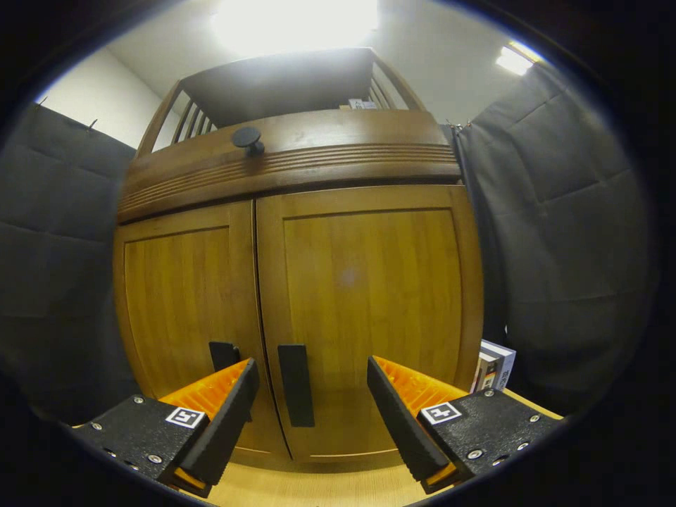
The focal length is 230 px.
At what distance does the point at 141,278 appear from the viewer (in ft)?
0.795

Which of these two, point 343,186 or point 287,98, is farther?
point 287,98

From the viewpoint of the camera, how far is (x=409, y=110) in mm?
293

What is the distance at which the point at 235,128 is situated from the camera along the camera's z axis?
28.0cm

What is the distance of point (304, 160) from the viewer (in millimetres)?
269

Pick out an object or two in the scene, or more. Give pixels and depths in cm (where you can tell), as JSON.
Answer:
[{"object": "small box", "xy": [493, 366]}, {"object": "round dark knob", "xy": [246, 138], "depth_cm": 23.7}]

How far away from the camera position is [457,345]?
0.238 m

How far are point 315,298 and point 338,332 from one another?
5.1 centimetres

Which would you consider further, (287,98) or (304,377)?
(287,98)

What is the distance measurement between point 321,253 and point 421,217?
12.8 cm

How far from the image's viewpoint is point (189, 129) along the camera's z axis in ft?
1.512

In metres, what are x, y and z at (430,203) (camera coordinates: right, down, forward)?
(0.115, -0.070, 0.257)

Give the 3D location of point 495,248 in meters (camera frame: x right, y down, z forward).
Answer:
(0.661, -0.026, 0.783)

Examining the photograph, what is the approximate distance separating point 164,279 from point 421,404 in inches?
12.90

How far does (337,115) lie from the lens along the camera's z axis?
0.286 m

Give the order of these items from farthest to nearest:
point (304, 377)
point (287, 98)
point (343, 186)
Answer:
point (287, 98)
point (343, 186)
point (304, 377)

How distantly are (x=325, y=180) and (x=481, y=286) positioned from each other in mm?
246

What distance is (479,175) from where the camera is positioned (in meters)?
0.862
